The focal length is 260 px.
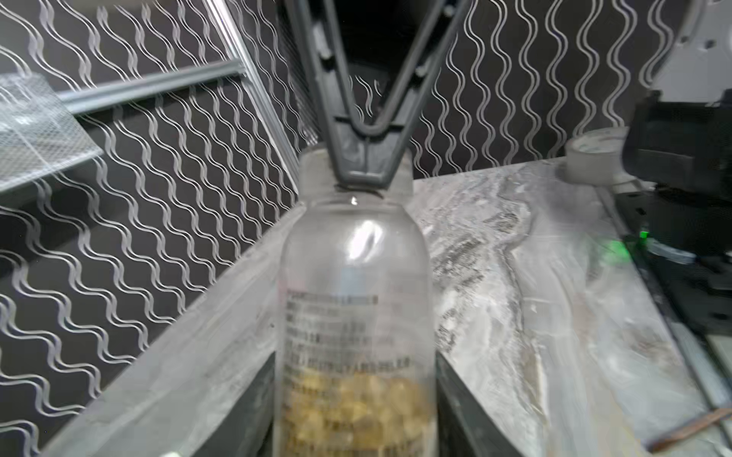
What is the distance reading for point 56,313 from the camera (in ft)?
1.370

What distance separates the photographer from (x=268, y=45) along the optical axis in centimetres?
68.8

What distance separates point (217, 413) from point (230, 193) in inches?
19.51

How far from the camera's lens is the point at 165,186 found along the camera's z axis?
563 millimetres

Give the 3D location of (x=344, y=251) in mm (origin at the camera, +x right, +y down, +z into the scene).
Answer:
(-4, 9, 68)

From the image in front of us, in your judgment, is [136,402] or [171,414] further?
[136,402]

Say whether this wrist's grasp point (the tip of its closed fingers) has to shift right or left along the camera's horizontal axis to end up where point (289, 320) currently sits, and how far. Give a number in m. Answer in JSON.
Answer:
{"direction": "left", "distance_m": 0.019}

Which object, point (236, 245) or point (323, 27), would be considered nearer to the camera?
point (323, 27)

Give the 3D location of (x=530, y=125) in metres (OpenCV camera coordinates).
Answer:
(0.350, -0.169, 0.522)

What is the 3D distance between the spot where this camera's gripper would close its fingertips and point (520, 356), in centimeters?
22.7

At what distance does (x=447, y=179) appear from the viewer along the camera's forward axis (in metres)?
0.576

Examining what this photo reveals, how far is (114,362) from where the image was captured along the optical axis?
46.6 cm

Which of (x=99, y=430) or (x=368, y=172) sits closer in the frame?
(x=368, y=172)

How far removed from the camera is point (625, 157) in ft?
0.800

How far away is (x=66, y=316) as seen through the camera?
427 millimetres

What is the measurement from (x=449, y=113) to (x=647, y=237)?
393 mm

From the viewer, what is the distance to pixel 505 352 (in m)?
0.250

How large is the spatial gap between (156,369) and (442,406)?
52.3 centimetres

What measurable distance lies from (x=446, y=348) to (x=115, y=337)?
0.583 m

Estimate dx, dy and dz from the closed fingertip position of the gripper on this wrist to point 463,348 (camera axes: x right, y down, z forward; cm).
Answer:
(11.0, 8.1, 17.4)

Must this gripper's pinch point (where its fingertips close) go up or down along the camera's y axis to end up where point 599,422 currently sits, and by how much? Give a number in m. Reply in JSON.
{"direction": "down", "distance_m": 0.094}

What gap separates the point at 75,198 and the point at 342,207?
62.4 centimetres

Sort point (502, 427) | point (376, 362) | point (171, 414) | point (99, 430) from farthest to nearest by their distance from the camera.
point (99, 430) > point (171, 414) > point (502, 427) > point (376, 362)

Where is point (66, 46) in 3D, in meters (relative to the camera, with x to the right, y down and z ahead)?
(-0.525, -0.280, 0.455)

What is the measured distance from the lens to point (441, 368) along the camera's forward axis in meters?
0.083

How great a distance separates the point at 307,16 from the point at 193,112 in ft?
2.341

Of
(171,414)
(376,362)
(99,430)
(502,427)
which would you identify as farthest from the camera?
(99,430)
